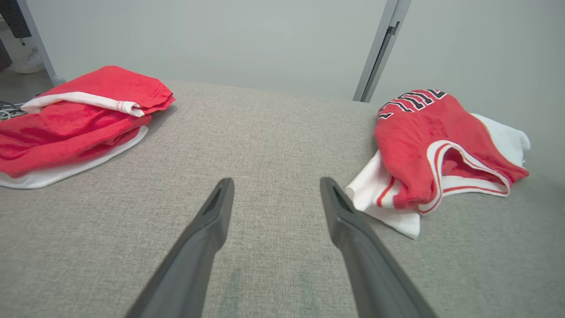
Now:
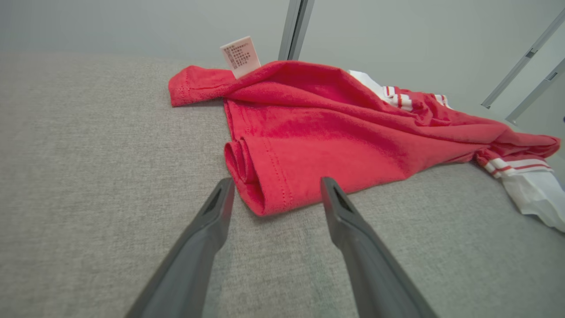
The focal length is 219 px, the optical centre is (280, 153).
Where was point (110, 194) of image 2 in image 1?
[284, 160]
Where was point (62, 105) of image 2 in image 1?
[244, 115]
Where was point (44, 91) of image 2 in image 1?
[230, 107]
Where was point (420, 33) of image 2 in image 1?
[497, 73]
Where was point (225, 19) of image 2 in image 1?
[316, 63]
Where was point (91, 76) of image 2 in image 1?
[250, 100]
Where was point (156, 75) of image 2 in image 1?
[285, 102]
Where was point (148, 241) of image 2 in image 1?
[307, 182]
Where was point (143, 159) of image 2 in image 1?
[294, 147]
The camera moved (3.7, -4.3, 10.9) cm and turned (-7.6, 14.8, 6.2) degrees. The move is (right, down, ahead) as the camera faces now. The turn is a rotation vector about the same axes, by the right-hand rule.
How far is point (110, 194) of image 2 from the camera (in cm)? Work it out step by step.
Match in image 1: (284, 160)
Lens distortion: small
Without the rotation = (284, 160) rotated by (7.6, -14.8, -6.2) degrees = (225, 133)
Shift in x = 225 - 110 = 115 px
Pixels from centre = 225 - 280 = -55 px
Depth = (focal length * move right - pixels from centre * move ahead) / shift = (219 * 3.7 - (-55) * 10.9) / 115 = (810.3 - (-599.5)) / 115 = 1409.8 / 115 = 12.3 cm
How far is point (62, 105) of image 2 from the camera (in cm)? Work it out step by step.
Match in image 1: (244, 115)
Lens distortion: too large to triangulate
Depth ≈ 16.2 cm
